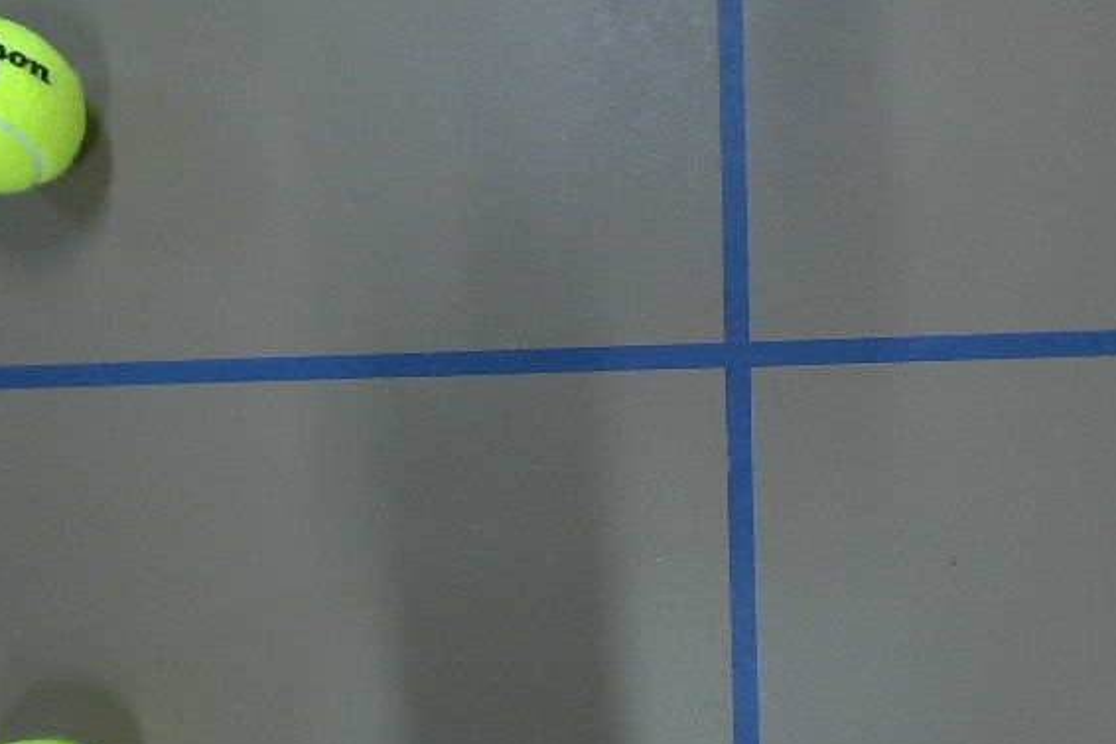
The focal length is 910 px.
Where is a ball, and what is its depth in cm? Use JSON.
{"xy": [22, 91], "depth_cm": 34.7}
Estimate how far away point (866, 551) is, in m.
0.359
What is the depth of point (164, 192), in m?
0.390
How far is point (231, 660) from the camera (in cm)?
38.2
